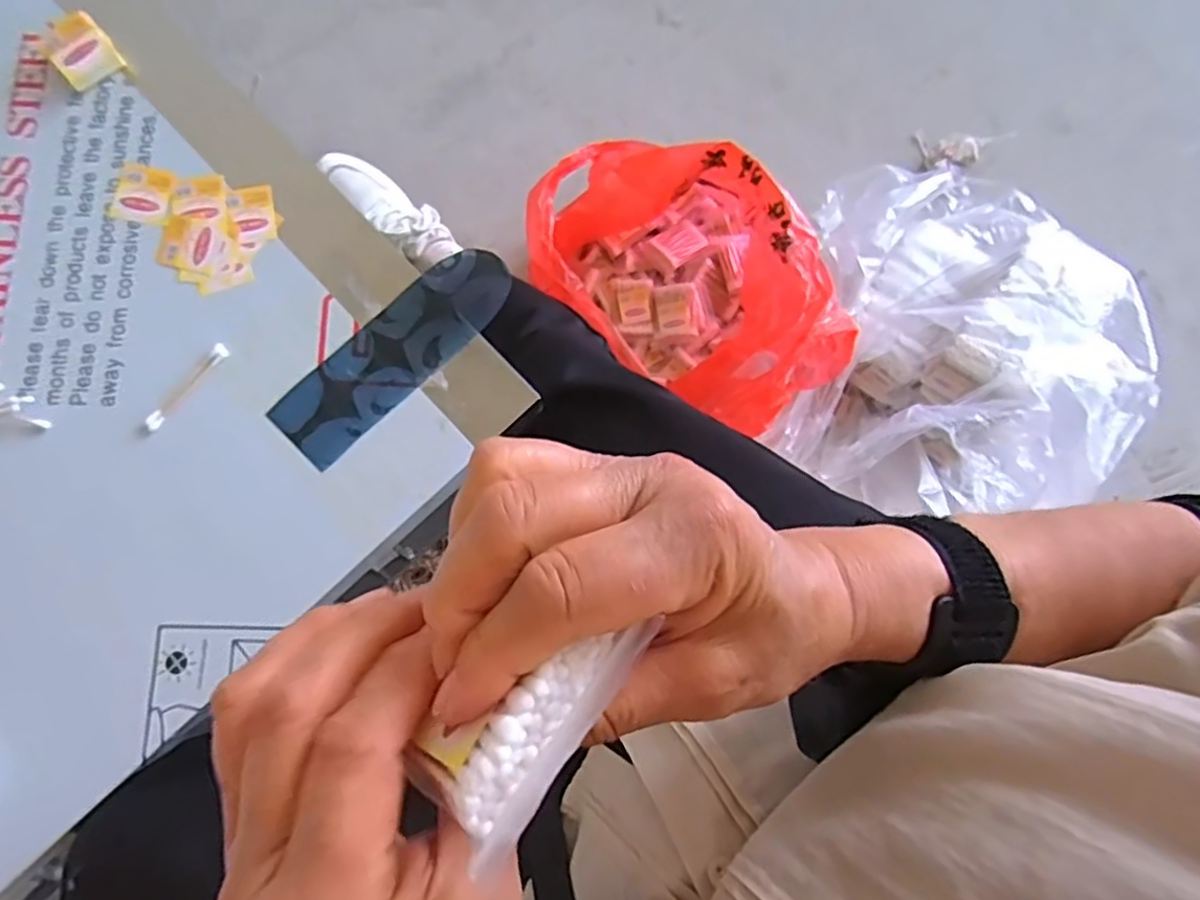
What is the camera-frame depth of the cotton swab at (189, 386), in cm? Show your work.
Edge pixels: (225, 346), (143, 432)
Real span across the view ≈ 8.3 cm
Span in the image = √((225 − 143)² + (432 − 346)²) = 119 px
Focal length ≈ 680 px
Distance = focal length × real span / span in the image = 680 × 8.3 / 119 = 47.4 cm
